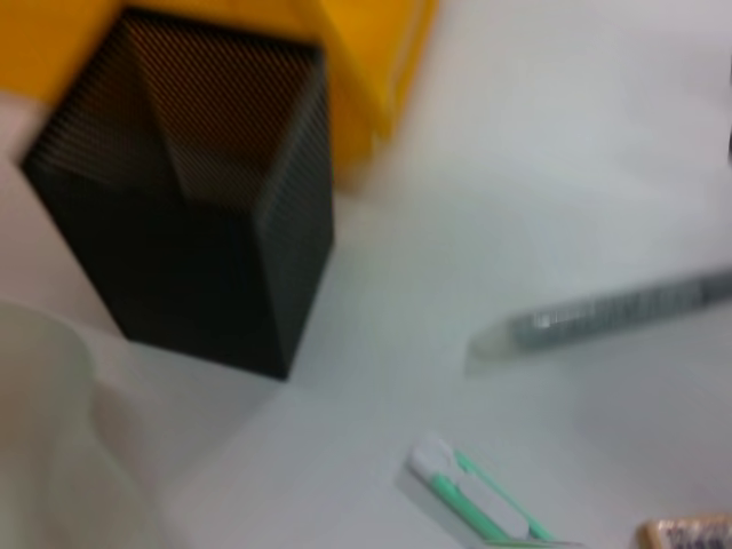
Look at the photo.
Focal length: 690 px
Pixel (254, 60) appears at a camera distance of 9.0in.
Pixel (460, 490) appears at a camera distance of 9.8in.
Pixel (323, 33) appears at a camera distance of 9.6in.
